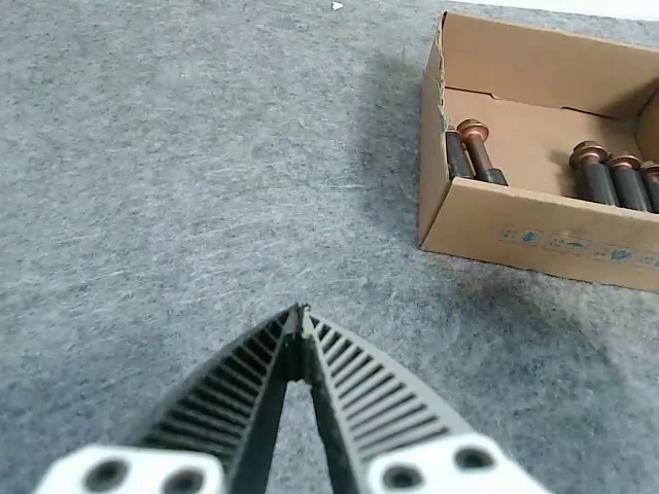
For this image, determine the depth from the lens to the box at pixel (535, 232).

218 millimeters

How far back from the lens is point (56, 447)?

169 millimeters

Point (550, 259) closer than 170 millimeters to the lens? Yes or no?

no

